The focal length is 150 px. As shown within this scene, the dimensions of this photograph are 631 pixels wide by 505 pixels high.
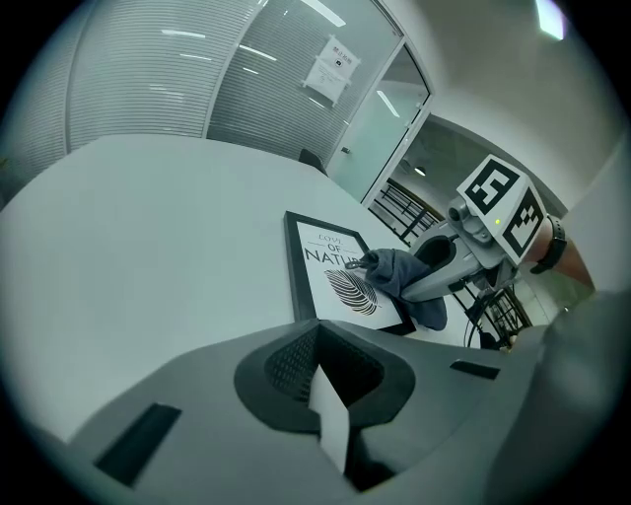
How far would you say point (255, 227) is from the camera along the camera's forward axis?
0.589ft

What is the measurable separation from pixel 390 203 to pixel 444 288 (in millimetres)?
2686

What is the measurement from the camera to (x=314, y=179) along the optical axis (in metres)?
0.533

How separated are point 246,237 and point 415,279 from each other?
21.0 centimetres

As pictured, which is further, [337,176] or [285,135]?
[337,176]

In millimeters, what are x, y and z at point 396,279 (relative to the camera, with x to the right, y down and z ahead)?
(93, 34, 159)

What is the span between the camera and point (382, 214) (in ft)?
8.358

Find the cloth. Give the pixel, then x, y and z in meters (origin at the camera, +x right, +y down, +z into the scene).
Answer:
(406, 278), at (0.110, 0.035, 0.164)

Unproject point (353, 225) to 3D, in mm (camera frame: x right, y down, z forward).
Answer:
(87, -59, 343)

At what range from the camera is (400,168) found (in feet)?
14.291

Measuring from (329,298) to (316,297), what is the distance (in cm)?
1.5

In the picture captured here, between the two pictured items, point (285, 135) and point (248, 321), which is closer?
point (248, 321)

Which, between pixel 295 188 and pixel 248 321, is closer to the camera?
pixel 248 321

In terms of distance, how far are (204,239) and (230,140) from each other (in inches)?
43.93

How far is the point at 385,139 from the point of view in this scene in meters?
1.654

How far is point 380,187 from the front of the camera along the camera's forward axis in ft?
7.002

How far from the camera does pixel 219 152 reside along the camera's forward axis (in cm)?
35.0

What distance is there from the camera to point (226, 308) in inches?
3.78
